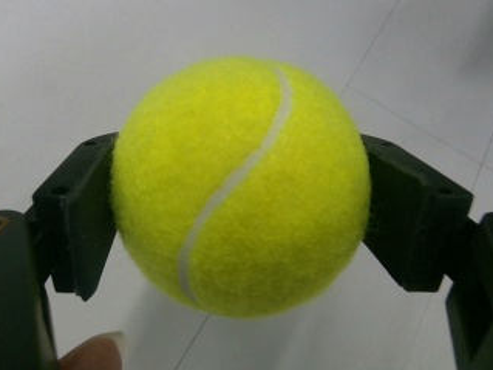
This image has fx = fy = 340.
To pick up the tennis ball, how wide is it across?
6.6 centimeters
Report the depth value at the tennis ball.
7.3 centimeters
